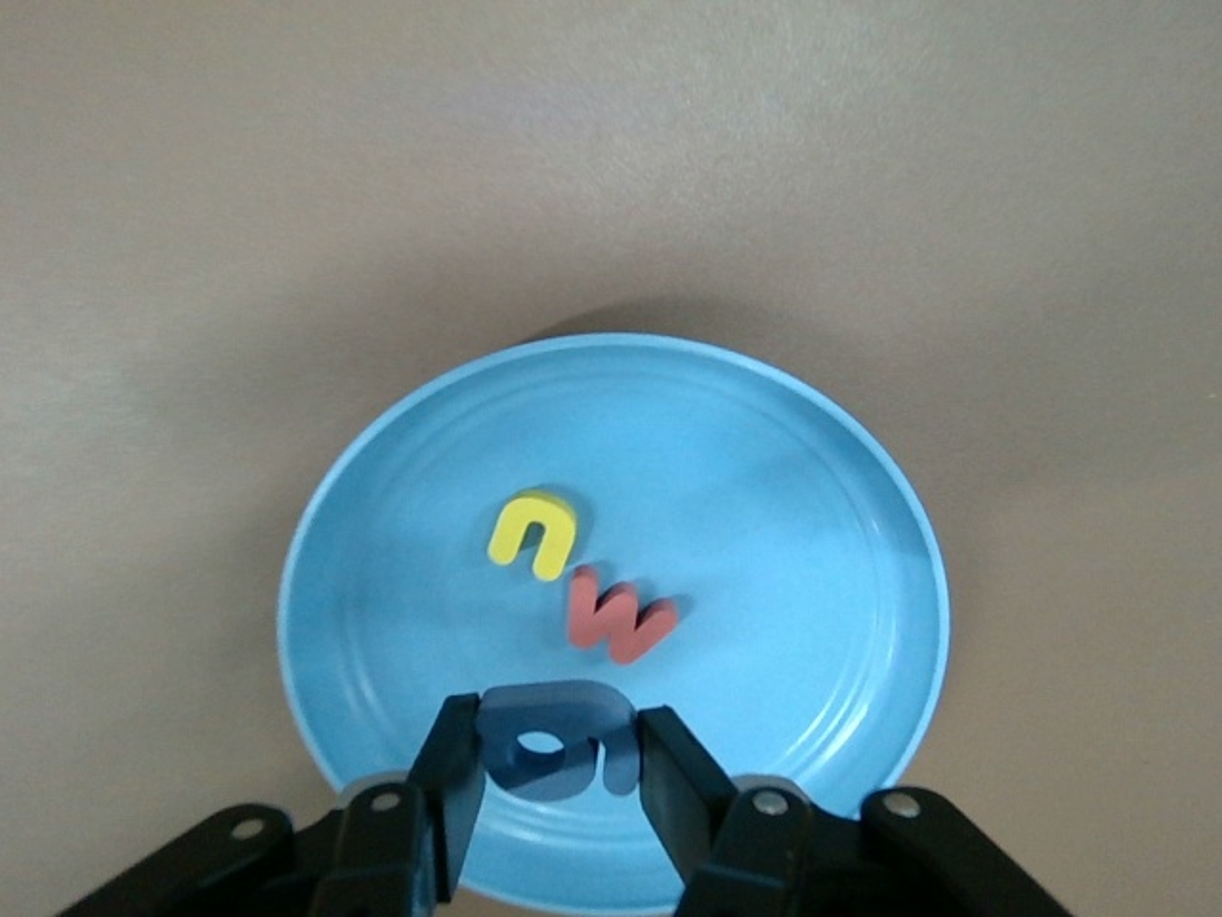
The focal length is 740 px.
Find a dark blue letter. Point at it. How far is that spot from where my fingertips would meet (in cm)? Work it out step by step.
Where the fingertips would meet: pixel (566, 730), depth ~ 16.4 cm
Dark blue letter: pixel (556, 734), depth ~ 14.3 cm
Ahead = object depth - fingertip depth = 14.3 - 16.4 = -2.1 cm
Right of the fingertips ~ -0.1 cm
Down from the fingertips ~ -0.7 cm
Distance = sqrt(ahead**2 + right**2 + down**2) = sqrt((-2.1)**2 + (-0.1)**2 + (-0.7)**2) = 2.2 cm
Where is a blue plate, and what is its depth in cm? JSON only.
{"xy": [764, 516], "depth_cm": 22.8}
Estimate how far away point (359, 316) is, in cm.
21.2
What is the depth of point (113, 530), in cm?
23.1
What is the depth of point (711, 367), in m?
0.20
